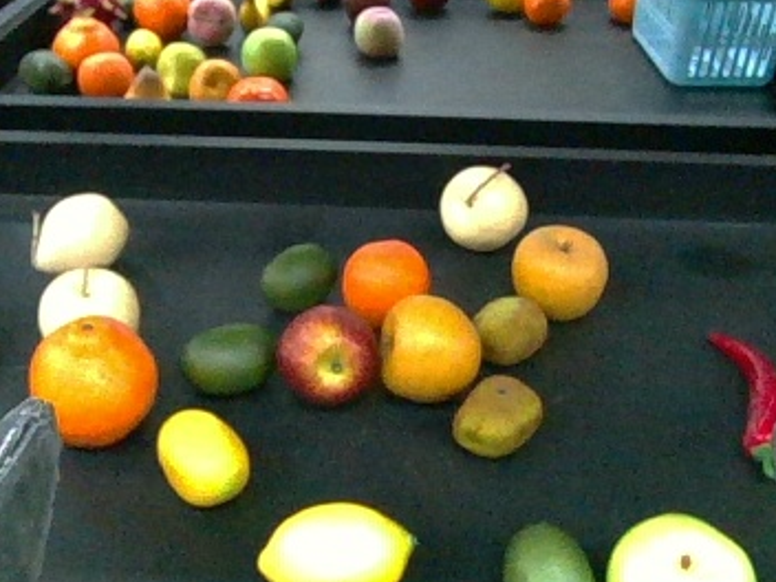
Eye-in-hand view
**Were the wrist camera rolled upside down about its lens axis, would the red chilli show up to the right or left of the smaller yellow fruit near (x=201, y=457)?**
Left.

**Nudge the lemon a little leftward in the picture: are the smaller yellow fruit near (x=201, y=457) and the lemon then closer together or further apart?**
Closer together.

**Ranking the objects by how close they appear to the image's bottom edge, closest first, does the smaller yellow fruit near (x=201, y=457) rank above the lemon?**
No.

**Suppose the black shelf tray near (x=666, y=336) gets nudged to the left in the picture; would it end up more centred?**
Yes.

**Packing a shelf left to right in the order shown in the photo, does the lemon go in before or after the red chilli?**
Before.

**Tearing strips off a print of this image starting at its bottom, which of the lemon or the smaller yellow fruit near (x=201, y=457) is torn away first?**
The lemon.

